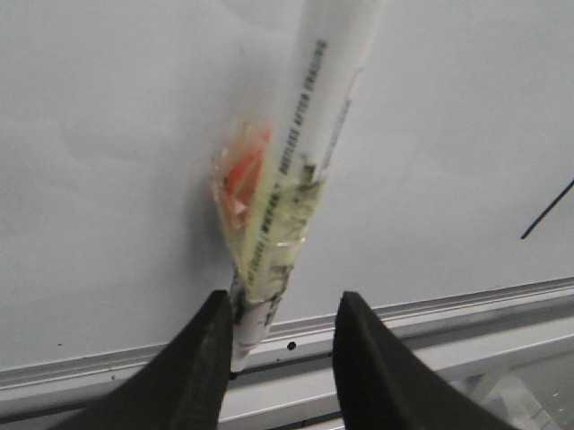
The distance between the lens and point (396, 322) is nineteen centimetres.
The distance between the lens and point (308, 207) is ten centimetres.
The distance between the lens and point (498, 303) is twenty-two centimetres.
